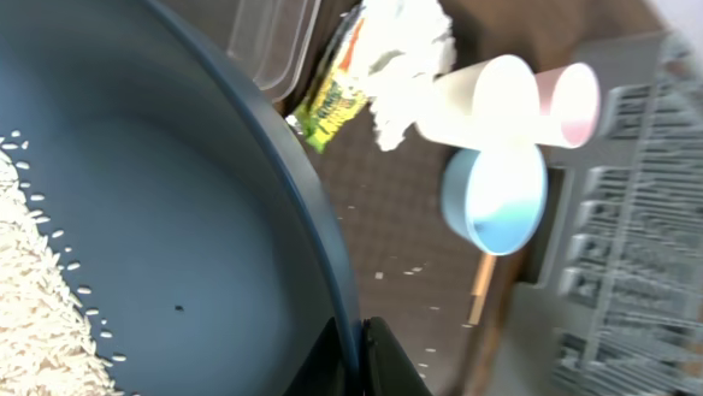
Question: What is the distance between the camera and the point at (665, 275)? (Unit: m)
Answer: 0.621

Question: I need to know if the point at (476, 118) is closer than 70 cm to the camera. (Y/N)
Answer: Y

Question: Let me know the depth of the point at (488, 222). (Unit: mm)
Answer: 419

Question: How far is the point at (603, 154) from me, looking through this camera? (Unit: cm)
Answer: 44.4

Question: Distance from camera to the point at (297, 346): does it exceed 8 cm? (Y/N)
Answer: Y

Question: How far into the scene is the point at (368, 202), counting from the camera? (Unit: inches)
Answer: 13.9

